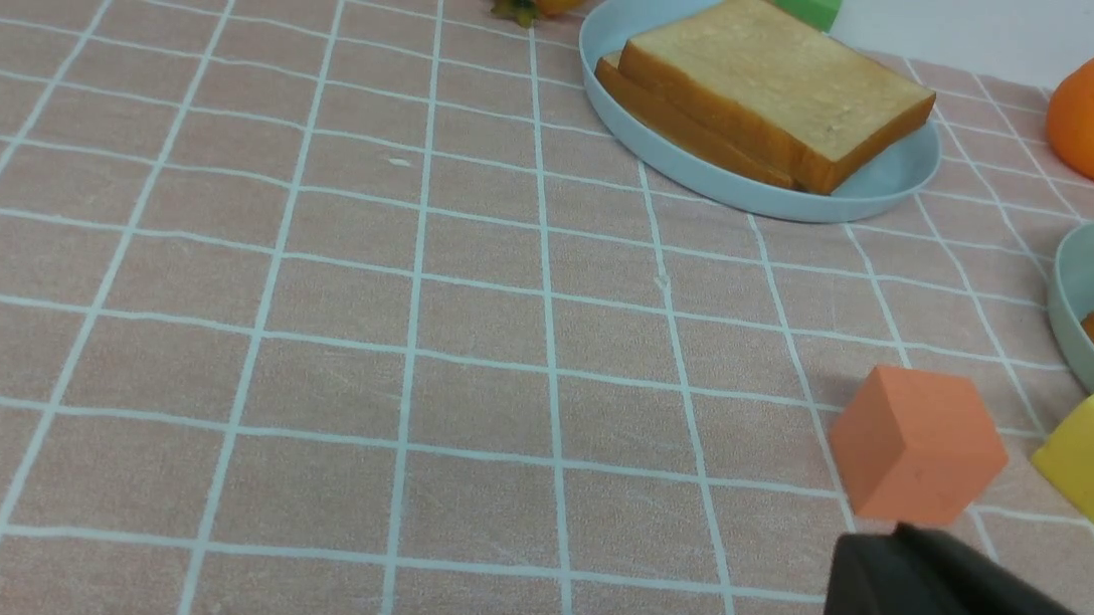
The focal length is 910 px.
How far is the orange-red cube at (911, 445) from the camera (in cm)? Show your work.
True size: about 5.9 cm
Edge pixels: (830, 438), (1007, 454)
Size in the image = sqrt((1007 - 830)^2 + (454 - 438)^2) = 178 px
Depth = focal length * true size / size in the image = 910 * 5.9 / 178 = 30.2 cm
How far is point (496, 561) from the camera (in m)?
0.273
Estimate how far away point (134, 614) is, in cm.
22.7
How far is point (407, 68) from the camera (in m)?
0.482
